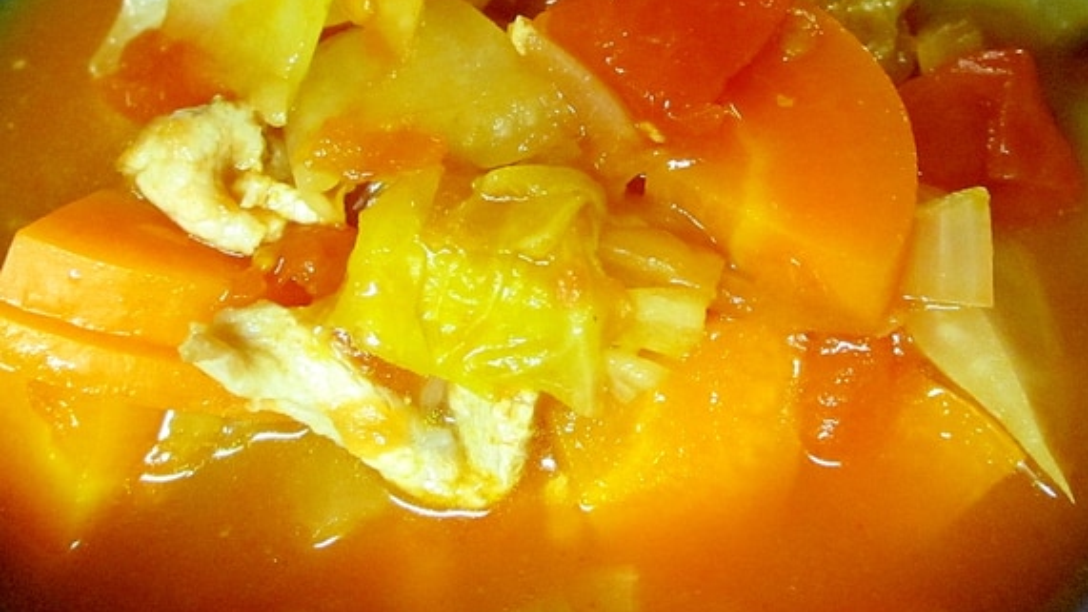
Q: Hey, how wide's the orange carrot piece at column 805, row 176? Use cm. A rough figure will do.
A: 3 cm
